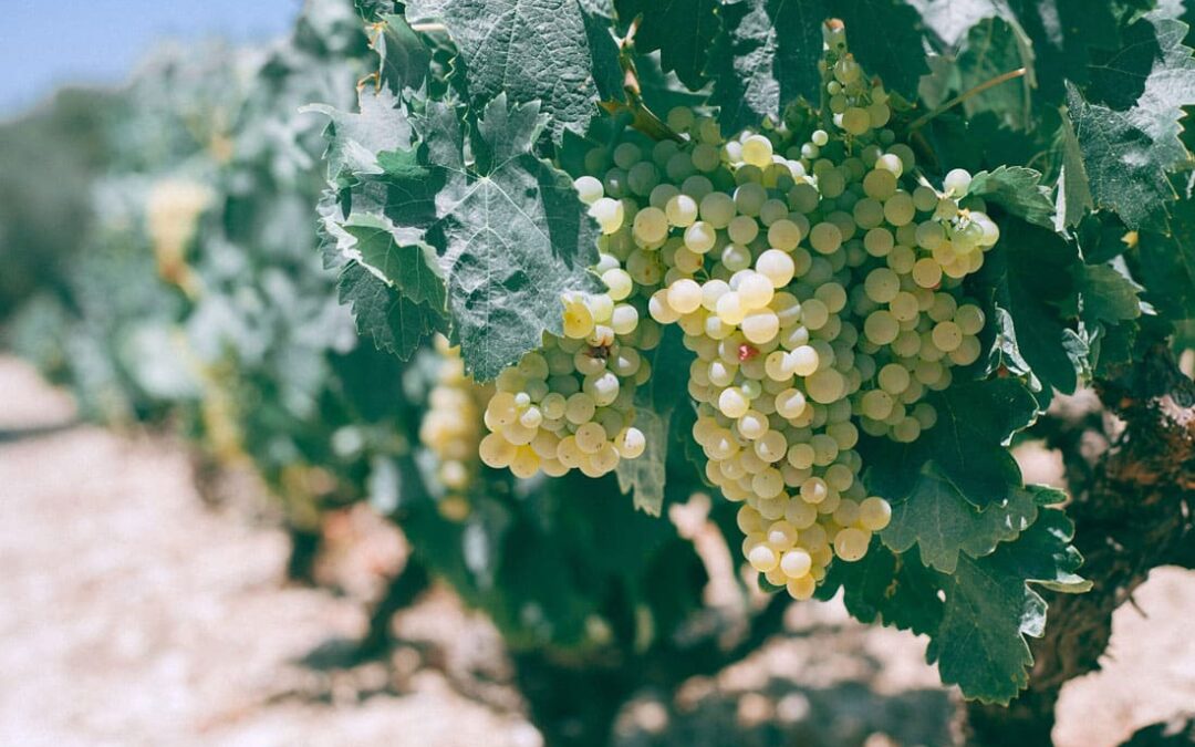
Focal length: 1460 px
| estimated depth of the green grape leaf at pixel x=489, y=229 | 56 cm. |
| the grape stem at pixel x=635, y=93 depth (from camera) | 61 cm. |
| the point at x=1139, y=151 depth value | 58 cm. |
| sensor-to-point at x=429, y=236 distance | 56 cm. |
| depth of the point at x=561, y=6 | 57 cm. |
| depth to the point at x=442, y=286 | 57 cm. |
